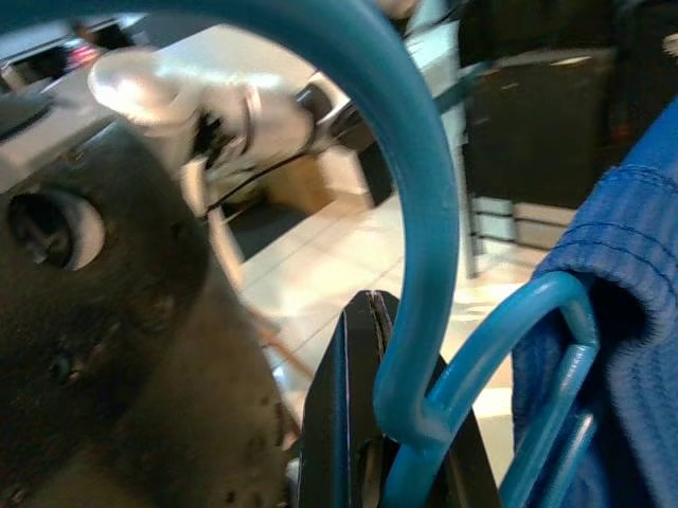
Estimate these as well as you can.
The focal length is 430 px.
Which lies at a shorter distance from the camera: the spot at pixel (625, 16) or the spot at pixel (455, 377)? Use a full sentence.
=> Of the spot at pixel (455, 377) and the spot at pixel (625, 16), the one nearer the lens is the spot at pixel (455, 377).
What's the depth to the spot at pixel (119, 256)? Use a full sentence.
=> The spot at pixel (119, 256) appears at a camera distance of 212 mm.
I want the one farther from the camera, the spot at pixel (466, 451) or the spot at pixel (525, 406). Use a full sentence.
=> Of the spot at pixel (466, 451) and the spot at pixel (525, 406), the camera is farther from the spot at pixel (525, 406).
What's the distance to the spot at pixel (595, 407) from the camera position? Use a full sentence.
=> The distance from the camera to the spot at pixel (595, 407) comes out to 105 mm.
Guess how far the spot at pixel (566, 355) is from the lens. Use a full sentence.
=> Seen from the camera, the spot at pixel (566, 355) lies at a depth of 94 mm.
For the log: distance between the spot at pixel (466, 451) and the spot at pixel (566, 355)? Reply in plain English.
=> Straight-line distance, the spot at pixel (466, 451) to the spot at pixel (566, 355): 44 mm.
If you stretched a string from the spot at pixel (455, 377) straight to the spot at pixel (595, 407), how long would it be? Use a full sentence.
=> The 3D distance between the spot at pixel (455, 377) and the spot at pixel (595, 407) comes to 67 mm.
